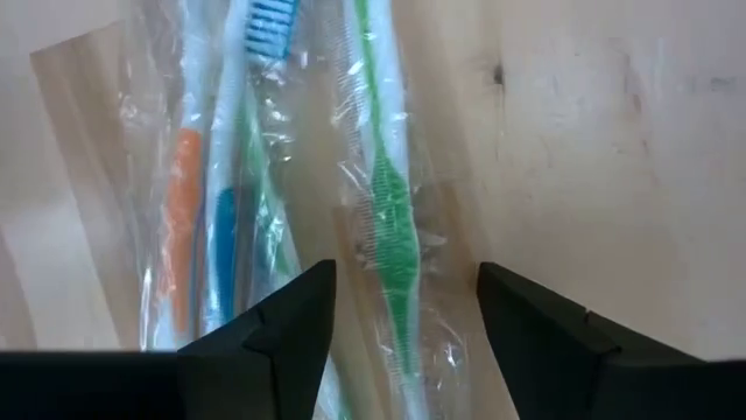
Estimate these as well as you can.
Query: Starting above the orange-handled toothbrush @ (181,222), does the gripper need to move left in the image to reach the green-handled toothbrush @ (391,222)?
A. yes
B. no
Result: B.
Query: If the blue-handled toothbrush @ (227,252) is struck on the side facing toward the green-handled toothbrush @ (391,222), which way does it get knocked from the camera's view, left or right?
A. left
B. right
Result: A.
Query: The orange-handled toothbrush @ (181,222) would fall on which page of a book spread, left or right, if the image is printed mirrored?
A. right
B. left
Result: A.
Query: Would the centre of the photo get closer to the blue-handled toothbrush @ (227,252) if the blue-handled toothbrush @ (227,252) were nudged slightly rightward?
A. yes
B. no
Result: A.
